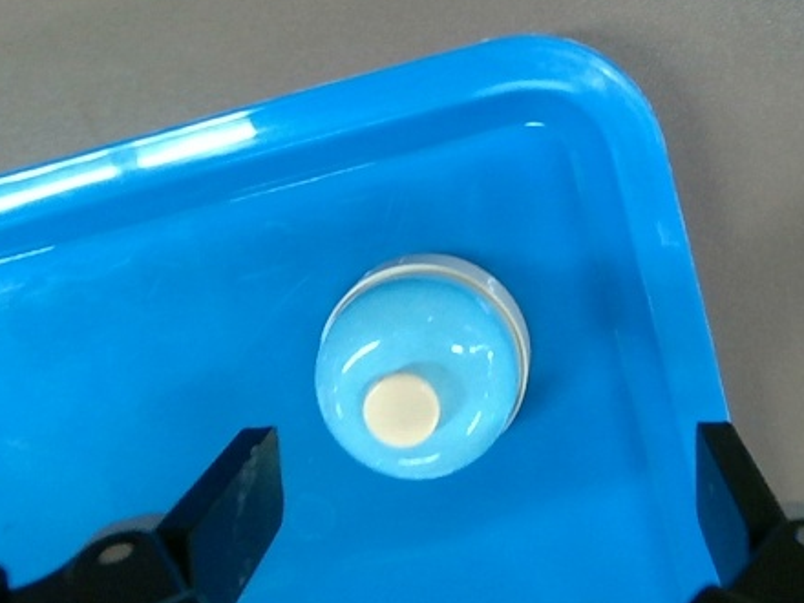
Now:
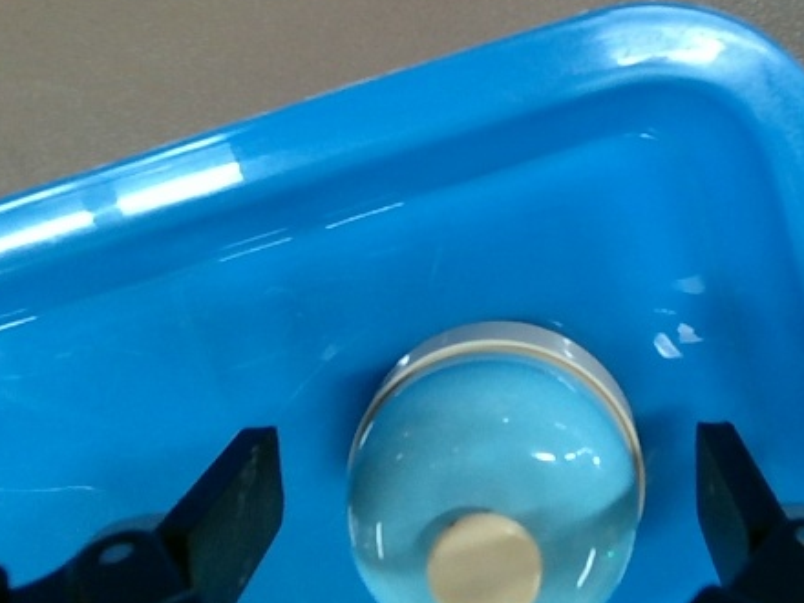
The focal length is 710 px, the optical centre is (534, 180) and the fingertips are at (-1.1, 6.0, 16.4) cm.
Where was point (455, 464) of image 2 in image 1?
[391, 345]
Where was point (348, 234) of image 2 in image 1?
[327, 186]
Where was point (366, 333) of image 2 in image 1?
[339, 256]
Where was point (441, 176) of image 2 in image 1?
[398, 146]
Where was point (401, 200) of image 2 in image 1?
[369, 162]
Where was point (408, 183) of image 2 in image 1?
[373, 150]
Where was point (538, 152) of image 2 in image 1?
[471, 133]
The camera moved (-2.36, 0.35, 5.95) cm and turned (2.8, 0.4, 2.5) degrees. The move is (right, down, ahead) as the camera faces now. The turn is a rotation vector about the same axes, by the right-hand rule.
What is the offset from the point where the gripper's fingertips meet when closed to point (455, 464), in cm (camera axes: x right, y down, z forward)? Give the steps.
In image 1: (391, 345)
Lens distortion: small
With the camera's turn undone = (391, 345) rotated by (-2.8, -0.4, -2.5) degrees = (392, 389)
Shift in y = 389 − 464 = -75 px
Pixels from centre = 389 − 180 = 209 px
Depth = (focal length × move down − pixels from centre × move ahead) ÷ shift = (710 × 0.35 − 209 × 5.95) ÷ (-75) = (248.5 − 1243.55) ÷ (-75) = -995.05 ÷ (-75) = 13.3 cm
Right of the camera = (x − centre x) × depth ÷ focal length = (455 − 534) × 13.3 ÷ 710 = -1.5 cm
Down from the camera = (y − centre y) × depth ÷ focal length = (464 − 180) × 13.3 ÷ 710 = 5.3 cm
Offset = (right, down, depth) − fingertips = (-1.5, 5.3, 13.3) − (-1.1, 6.0, 16.4) = (-0.4, -0.7, -3.1) cm
Would closing now pinch that exact spot? maybe
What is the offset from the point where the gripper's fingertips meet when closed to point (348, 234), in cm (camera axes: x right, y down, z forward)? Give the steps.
In image 1: (327, 186)
Lens distortion: small
With the camera's turn undone = (327, 186) rotated by (-2.8, -0.4, -2.5) degrees = (322, 230)
Shift in x = 322 − 348 = -26 px
Pixels from centre = 322 − 534 = -212 px
Depth = (focal length × move right − pixels from centre × move ahead) ÷ shift = (710 × (-2.36) − (-212) × 5.95) ÷ (-26) = (-1675.6 − (-1261.4)) ÷ (-26) = -414.2 ÷ (-26) = 15.9 cm
Right of the camera = (x − centre x) × depth ÷ focal length = (348 − 534) × 15.9 ÷ 710 = -4.2 cm
Down from the camera = (y − centre y) × depth ÷ focal length = (234 − 180) × 15.9 ÷ 710 = 1.2 cm
Offset = (right, down, depth) − fingertips = (-4.2, 1.2, 15.9) − (-1.1, 6.0, 16.4) = (-3.1, -4.8, -0.5) cm
Would closing now pinch that exact spot? no
